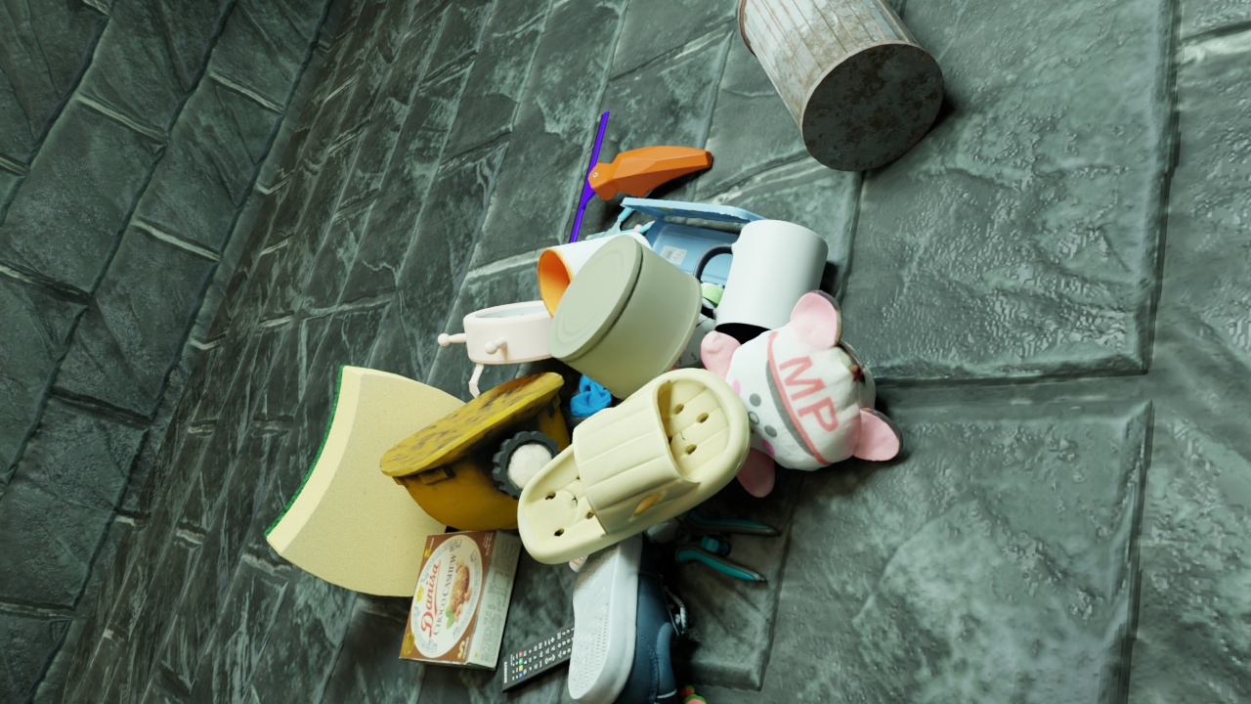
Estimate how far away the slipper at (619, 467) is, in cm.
73.2
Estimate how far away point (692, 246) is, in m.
0.880
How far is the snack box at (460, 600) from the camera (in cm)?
100.0
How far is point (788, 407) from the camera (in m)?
0.689
